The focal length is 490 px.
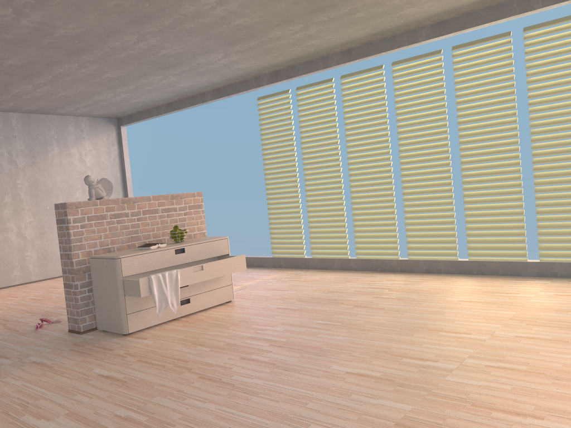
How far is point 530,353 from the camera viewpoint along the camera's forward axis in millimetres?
2632

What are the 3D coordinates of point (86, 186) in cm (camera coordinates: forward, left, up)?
(790, 318, 44)

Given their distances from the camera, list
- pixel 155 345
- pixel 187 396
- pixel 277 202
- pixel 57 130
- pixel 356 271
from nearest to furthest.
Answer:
pixel 187 396
pixel 155 345
pixel 356 271
pixel 277 202
pixel 57 130

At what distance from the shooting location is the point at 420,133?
506 cm

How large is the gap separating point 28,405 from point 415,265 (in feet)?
12.4

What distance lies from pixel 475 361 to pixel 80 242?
119 inches

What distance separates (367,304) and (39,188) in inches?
218

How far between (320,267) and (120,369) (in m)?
3.31

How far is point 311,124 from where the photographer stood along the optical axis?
589cm

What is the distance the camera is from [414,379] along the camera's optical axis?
7.98 feet

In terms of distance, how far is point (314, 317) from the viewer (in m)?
3.77

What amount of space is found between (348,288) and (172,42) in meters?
2.86

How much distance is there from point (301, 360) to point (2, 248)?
5.73m

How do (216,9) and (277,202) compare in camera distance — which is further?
(277,202)

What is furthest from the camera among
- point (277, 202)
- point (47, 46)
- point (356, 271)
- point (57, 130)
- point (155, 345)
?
point (57, 130)

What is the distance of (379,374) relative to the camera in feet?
8.32

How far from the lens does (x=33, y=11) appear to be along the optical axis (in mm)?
3628

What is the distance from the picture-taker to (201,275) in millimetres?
4056

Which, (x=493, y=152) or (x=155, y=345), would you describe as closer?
(x=155, y=345)

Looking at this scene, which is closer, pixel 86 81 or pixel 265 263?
pixel 86 81

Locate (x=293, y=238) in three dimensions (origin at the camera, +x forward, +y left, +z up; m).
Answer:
(6.23, -0.09, -0.31)

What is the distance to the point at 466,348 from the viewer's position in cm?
280

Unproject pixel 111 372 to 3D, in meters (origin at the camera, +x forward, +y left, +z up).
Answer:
(2.96, 1.04, -0.95)
